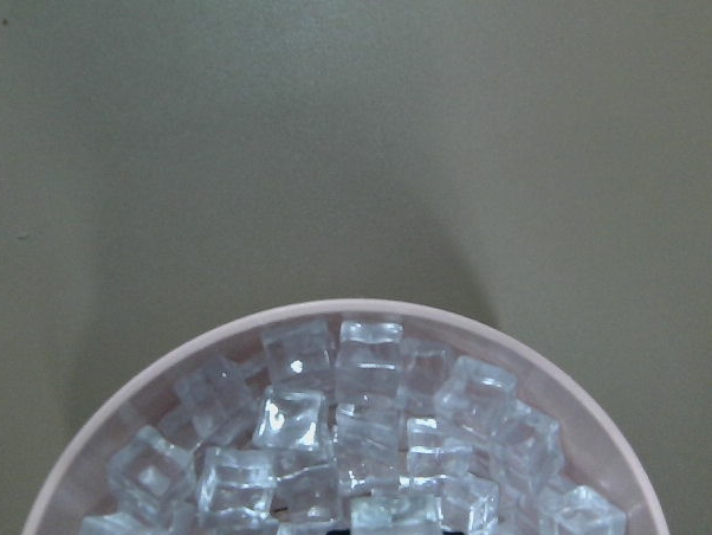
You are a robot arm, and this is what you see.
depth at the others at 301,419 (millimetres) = 196
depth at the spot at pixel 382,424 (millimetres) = 200
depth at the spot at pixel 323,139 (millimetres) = 254
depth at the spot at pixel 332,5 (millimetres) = 252
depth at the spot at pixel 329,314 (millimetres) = 165
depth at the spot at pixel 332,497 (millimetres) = 214
